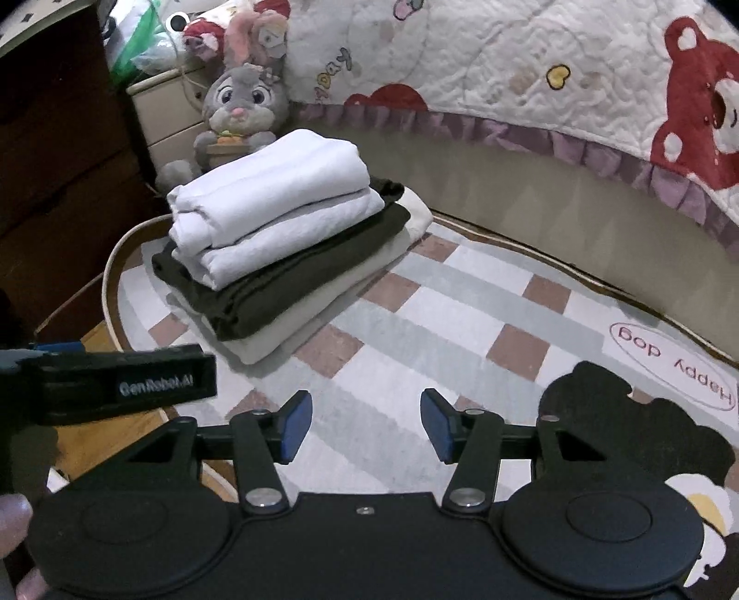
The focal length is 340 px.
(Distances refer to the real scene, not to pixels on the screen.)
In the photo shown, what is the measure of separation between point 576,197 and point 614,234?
0.084m

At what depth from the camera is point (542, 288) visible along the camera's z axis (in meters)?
0.473

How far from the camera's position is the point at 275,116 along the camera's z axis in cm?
66.7

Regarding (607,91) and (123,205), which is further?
(123,205)

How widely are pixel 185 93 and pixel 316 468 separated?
0.855 meters

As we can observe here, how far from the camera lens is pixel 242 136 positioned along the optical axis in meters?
0.638

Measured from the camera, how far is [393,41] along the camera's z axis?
1.487 ft

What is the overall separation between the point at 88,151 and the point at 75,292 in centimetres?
25.5

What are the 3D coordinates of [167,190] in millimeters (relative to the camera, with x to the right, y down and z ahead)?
(-411, -271, 609)

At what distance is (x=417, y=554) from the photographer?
0.044 m

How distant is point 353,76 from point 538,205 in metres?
0.420

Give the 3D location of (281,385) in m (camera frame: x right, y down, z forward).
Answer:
(-0.096, 0.079, 0.399)

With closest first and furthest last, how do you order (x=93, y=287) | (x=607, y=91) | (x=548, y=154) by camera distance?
1. (x=607, y=91)
2. (x=548, y=154)
3. (x=93, y=287)

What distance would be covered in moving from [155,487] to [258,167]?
0.416m

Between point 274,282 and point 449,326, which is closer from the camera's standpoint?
point 274,282

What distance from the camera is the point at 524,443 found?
8.3cm

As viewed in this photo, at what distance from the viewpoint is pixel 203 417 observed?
37.5 centimetres

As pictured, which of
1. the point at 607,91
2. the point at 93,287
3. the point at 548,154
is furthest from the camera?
the point at 93,287

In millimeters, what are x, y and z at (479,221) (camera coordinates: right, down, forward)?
(213, -178, 592)

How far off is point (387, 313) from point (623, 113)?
44.1 centimetres

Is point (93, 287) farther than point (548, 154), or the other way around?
point (93, 287)

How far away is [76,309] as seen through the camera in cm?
47.9

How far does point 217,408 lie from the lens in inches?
15.04
